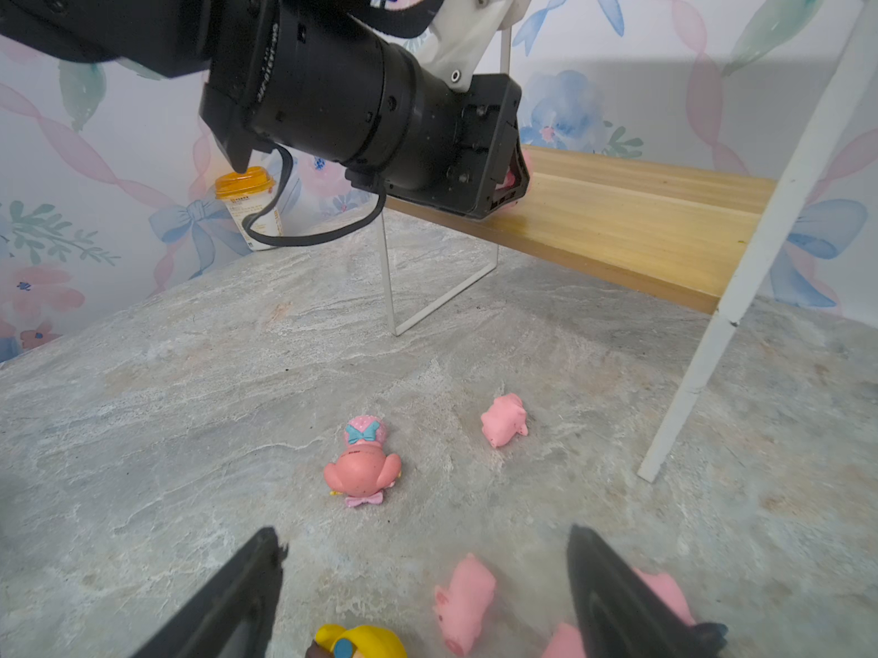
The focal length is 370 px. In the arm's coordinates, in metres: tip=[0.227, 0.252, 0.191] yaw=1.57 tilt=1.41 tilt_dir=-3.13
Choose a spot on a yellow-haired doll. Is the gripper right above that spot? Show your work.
Yellow-haired doll: at (364, 646)
Where the gripper would land: below the picture
Gap right in the picture ≈ -0.046 m
Gap up in the picture ≈ 0.023 m
Picture right, in the arm's axes = (cos(yaw), sin(yaw)) = (cos(1.57), sin(1.57)) = (0.001, 1.000)
Picture up, in the arm's axes = (-sin(yaw), cos(yaw)) = (-1.000, 0.001)
Move = gap right × picture right + gap up × picture up = -0.046 × (0.001, 1.000) + 0.023 × (-1.000, 0.001) = (-0.023, -0.046) m
New position = tip + move = (0.227, 0.252) + (-0.023, -0.046) = (0.204, 0.206) m
Distance to move = √((-0.023)² + (-0.046)²) = 0.051 m
Lined up (within 0.02 m)? 0.051 ≥ 0.02, so no
